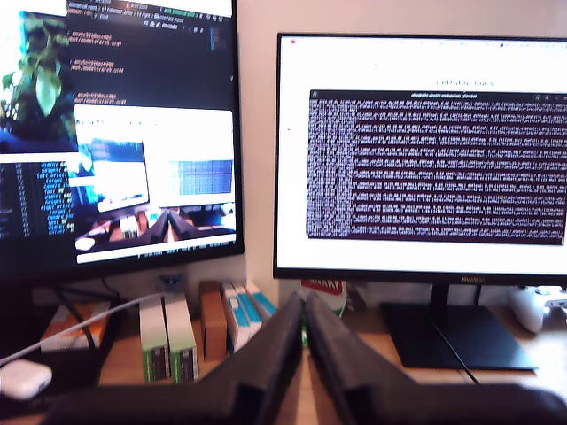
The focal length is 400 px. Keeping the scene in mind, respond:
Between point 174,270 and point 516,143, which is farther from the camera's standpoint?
point 174,270

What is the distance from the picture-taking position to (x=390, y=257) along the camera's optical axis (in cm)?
56.1

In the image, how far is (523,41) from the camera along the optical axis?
1.674 ft

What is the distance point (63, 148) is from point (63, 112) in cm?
4.0

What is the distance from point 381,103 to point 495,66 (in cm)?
15.0

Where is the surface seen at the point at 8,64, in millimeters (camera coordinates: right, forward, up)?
(-303, 424, 167)

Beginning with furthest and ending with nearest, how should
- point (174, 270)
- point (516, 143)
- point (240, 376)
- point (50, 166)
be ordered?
1. point (174, 270)
2. point (516, 143)
3. point (50, 166)
4. point (240, 376)

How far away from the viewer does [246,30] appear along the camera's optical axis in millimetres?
584

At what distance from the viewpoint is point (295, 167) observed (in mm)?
540

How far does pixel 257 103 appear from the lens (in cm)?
61.1

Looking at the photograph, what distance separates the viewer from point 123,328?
0.630 meters

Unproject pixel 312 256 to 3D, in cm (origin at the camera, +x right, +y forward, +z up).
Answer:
(2.6, 56.2, -5.0)

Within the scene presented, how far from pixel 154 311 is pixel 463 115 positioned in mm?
506

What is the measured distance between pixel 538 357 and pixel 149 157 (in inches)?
24.20

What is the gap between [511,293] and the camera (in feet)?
2.312

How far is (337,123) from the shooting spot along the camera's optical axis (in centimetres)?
53.0

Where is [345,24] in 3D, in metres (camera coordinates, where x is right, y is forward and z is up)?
(0.077, 0.591, 0.289)

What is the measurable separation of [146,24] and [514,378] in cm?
65.7

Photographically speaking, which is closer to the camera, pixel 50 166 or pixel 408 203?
pixel 50 166

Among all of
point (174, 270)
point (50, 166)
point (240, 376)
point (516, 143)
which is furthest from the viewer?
point (174, 270)

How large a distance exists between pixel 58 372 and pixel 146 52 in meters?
0.410

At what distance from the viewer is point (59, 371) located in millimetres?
498

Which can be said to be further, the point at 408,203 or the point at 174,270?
the point at 174,270
